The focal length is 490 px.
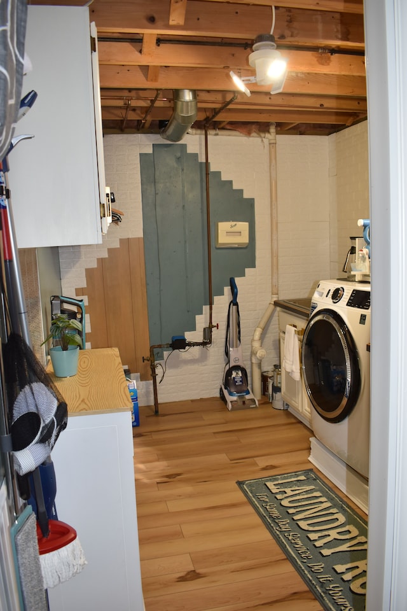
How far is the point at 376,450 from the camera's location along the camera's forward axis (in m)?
1.10

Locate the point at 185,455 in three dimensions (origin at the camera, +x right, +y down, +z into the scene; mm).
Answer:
(-125, 1031, 3371)

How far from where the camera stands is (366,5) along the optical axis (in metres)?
1.06

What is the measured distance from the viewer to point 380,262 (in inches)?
41.6

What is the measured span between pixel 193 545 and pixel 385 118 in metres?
2.14

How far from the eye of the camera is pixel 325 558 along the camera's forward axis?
2.26m

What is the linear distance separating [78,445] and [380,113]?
4.74ft

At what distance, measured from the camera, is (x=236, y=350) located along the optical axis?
14.1 ft

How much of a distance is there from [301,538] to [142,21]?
8.39ft

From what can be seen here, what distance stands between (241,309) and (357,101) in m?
1.92

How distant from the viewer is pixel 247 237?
4344 mm

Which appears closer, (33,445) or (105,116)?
(33,445)

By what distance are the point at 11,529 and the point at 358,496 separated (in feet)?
6.79

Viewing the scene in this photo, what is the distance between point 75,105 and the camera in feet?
5.08

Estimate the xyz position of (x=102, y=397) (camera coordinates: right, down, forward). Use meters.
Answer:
(-0.40, 0.36, 1.91)

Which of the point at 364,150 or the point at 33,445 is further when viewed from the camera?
the point at 364,150

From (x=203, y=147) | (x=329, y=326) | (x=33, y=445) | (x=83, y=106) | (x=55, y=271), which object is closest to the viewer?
(x=33, y=445)

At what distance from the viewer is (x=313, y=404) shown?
2990mm

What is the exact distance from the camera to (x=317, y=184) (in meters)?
4.52

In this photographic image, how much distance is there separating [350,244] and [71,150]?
10.5 feet

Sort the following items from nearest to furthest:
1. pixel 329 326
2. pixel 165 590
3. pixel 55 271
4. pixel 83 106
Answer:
pixel 83 106 < pixel 165 590 < pixel 329 326 < pixel 55 271

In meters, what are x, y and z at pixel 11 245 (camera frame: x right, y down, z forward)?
(-0.48, -0.15, 1.23)
